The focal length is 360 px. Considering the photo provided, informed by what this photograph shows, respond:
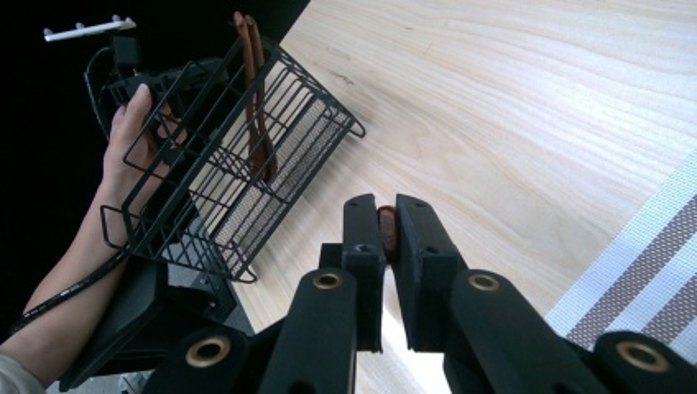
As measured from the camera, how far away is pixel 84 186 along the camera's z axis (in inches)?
43.10

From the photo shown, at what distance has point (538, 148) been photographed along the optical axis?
0.255 metres

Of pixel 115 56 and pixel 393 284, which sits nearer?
pixel 393 284

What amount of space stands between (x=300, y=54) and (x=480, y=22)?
0.256 meters

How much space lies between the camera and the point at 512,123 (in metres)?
0.274

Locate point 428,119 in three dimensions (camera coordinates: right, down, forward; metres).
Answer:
(0.073, -0.071, 0.324)

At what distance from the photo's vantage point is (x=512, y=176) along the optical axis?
0.851 ft

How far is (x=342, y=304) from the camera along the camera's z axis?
2.55 inches

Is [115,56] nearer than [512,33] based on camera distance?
No

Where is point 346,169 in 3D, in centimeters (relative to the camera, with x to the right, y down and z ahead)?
(-0.2, -2.7, 36.2)

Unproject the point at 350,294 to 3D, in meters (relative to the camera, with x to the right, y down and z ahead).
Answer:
(0.001, 0.019, 0.068)

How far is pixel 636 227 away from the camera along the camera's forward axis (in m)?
0.206

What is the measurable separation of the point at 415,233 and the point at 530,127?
0.223m

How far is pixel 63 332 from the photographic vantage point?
0.440 metres

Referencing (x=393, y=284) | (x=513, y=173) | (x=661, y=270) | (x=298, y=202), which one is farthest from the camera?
(x=298, y=202)

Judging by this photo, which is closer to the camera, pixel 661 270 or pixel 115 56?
pixel 661 270

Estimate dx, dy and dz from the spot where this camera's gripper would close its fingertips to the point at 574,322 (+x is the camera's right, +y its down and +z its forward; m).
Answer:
(0.123, 0.067, 0.094)

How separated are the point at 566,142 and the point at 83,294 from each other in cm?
54.0

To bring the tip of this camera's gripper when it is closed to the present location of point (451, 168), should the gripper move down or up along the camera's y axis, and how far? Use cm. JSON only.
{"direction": "up", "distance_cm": 3.0}

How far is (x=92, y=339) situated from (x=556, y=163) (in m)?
0.563

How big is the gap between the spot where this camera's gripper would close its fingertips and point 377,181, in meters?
0.222

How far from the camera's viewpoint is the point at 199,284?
1505mm

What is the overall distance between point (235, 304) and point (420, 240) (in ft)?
4.494

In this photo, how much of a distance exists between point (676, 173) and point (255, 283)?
355 mm

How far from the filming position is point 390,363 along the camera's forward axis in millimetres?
263

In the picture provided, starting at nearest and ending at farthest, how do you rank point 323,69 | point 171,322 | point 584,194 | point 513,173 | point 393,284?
point 584,194, point 513,173, point 393,284, point 323,69, point 171,322

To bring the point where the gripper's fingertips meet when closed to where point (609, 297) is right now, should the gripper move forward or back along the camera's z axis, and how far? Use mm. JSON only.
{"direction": "forward", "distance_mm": 89}
